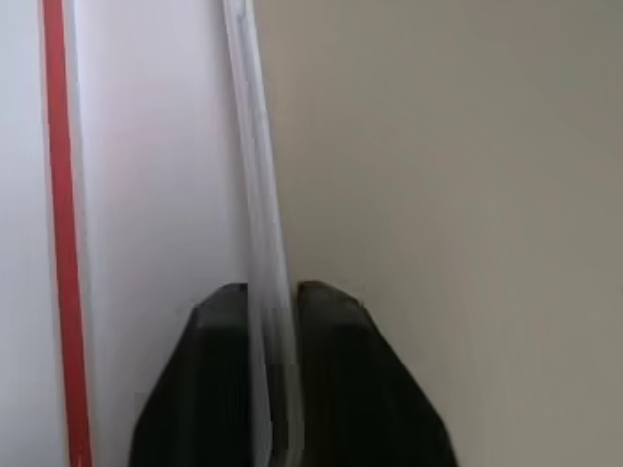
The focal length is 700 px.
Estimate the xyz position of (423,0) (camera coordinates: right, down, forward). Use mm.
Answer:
(21, -45, 142)

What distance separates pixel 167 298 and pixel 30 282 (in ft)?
0.080

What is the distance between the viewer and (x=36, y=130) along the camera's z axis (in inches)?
5.00

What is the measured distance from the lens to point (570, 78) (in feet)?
0.447

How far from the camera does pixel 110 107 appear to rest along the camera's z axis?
13.3 centimetres

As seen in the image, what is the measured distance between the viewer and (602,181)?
0.428ft

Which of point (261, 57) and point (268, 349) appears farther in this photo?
point (261, 57)

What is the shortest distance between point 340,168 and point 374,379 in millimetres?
52

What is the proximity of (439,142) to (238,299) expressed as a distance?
0.050m

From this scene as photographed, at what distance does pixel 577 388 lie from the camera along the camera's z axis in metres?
0.120

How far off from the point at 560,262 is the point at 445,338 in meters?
0.024

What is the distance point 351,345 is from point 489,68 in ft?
0.223

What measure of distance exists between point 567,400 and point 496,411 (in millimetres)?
11

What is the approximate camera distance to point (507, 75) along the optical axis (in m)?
0.137

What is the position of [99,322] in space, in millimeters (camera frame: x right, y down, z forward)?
(-38, 16, 122)

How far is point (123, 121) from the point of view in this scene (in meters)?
0.132

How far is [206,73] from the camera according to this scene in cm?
13.5

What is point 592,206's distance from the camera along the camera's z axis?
129 mm

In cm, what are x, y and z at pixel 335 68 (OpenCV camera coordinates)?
(0.4, -3.2, 13.8)
